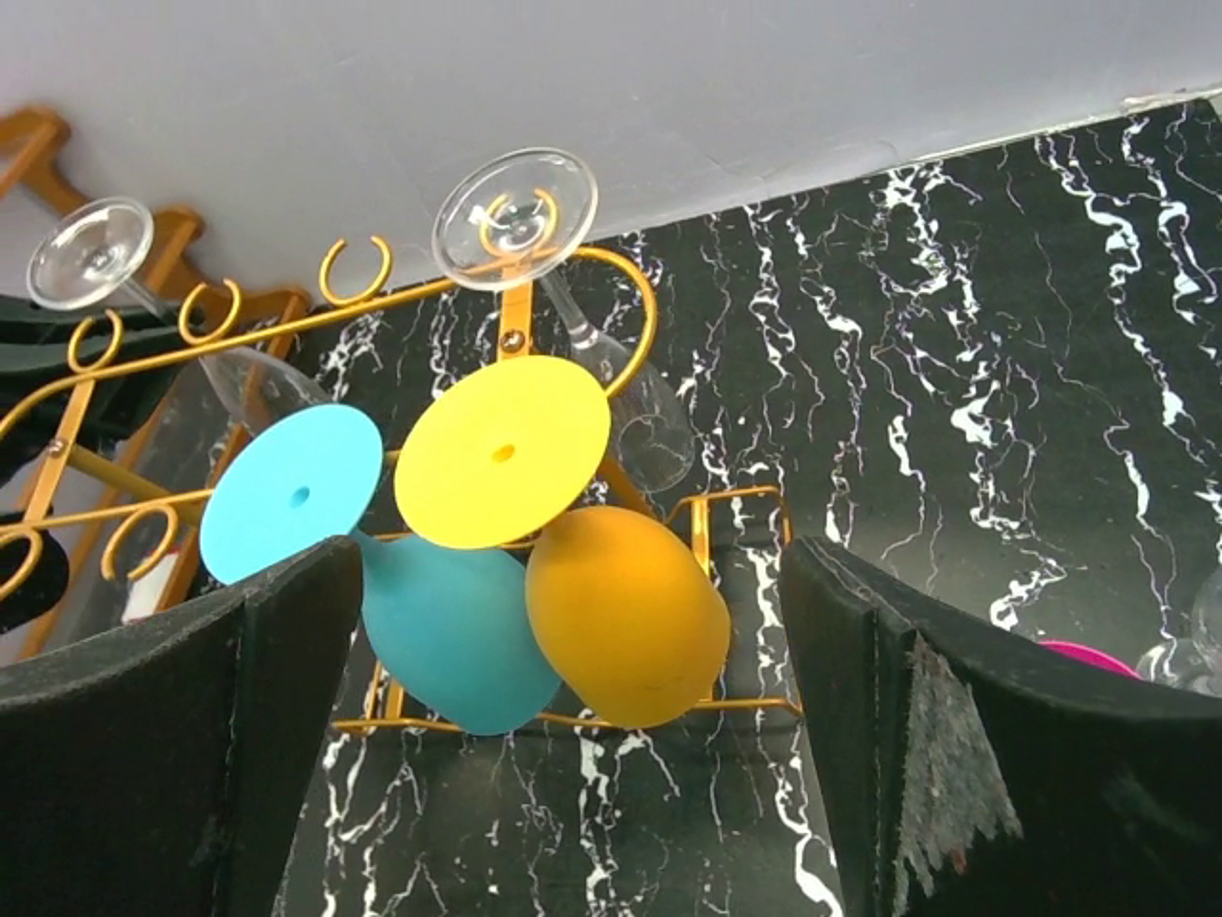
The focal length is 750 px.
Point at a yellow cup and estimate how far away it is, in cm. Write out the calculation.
Position in the image: (631, 619)
Endpoints: (550, 664), (696, 563)
Size in the image = √((696 − 550)² + (664 − 563)²) = 178 px
Physical size ≈ 7.3 cm
Distance = focal length × physical size / size in the image = 750 × 7.3 / 178 = 30.8 cm
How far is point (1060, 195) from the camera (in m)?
0.62
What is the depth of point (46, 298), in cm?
36.5
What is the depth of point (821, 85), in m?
0.66
